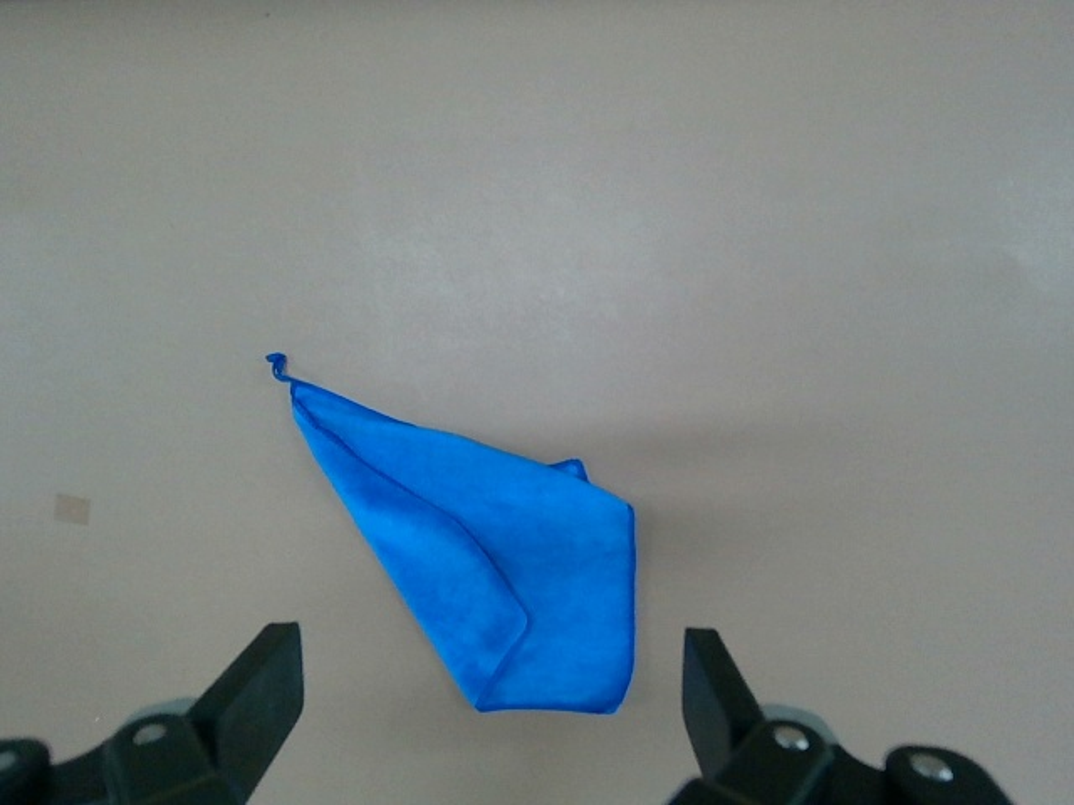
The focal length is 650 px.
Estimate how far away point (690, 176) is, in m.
0.537
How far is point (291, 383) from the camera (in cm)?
55.2
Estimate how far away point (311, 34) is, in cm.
52.6
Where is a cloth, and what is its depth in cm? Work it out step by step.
Location: (505, 552)
Endpoints: (386, 568), (550, 464)
Span in pixels = sqrt((550 - 386)^2 + (568 - 464)^2) = 194 px
Physical span: about 17.0 cm
Distance from the camera = focal length * physical span / span in pixels = 650 * 17.0 / 194 = 57.0 cm
